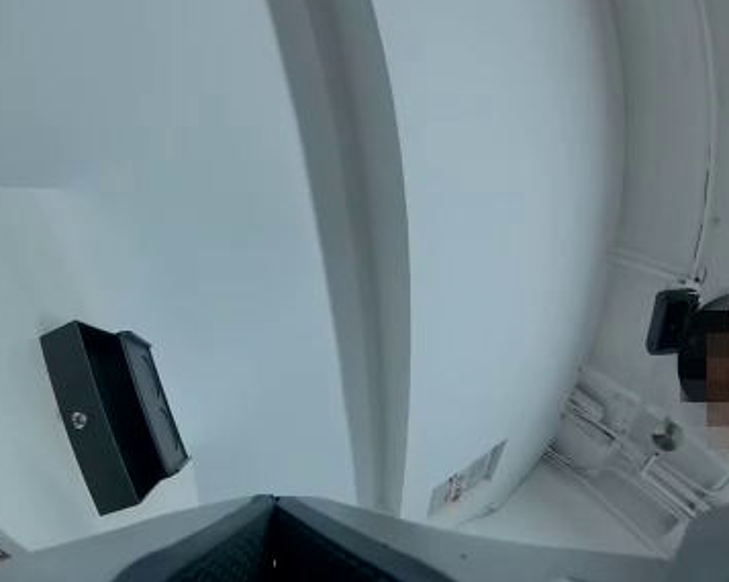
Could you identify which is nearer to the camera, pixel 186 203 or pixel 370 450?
pixel 186 203

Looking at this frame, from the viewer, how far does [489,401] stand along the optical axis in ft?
4.207

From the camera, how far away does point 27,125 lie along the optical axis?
14.04 inches

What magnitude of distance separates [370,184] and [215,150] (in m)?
0.379

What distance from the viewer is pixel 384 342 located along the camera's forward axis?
95.6cm

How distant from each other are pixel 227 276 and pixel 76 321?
0.430m

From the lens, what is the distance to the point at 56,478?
0.161 m

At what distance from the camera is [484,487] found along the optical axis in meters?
1.748

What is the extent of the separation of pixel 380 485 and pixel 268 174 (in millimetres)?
1352

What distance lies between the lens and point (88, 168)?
0.455 meters

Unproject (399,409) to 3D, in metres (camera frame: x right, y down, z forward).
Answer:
(0.128, 0.385, 0.999)

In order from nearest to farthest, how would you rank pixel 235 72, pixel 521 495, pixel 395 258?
pixel 235 72, pixel 395 258, pixel 521 495

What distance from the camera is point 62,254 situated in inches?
14.48

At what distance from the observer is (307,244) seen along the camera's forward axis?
786 millimetres

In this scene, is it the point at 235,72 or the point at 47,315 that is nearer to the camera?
the point at 47,315

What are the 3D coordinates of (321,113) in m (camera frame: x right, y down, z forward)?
(-0.082, -0.433, 0.724)

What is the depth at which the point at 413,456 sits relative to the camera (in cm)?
107.8

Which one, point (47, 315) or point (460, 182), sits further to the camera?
point (460, 182)

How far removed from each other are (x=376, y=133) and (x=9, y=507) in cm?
87.0

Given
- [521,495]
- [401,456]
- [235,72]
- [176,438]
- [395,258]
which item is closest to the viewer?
[176,438]

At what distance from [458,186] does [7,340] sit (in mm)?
928

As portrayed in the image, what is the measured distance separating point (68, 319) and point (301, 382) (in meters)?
0.665

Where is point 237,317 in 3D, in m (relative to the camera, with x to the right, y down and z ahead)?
(-0.312, 0.060, 0.724)
